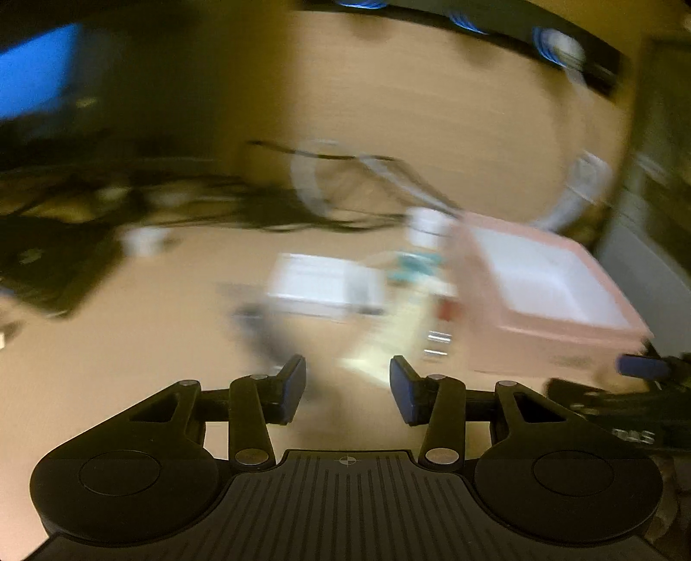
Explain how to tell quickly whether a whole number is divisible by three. Add up its digits, and if the sum is divisible by three, so is the number.
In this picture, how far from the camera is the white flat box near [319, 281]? about 27.5 centimeters
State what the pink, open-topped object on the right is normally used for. Holding or storing things
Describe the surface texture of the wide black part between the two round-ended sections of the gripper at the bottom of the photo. Fine parallel ridges
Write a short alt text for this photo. Black robot gripper over a cluttered desk
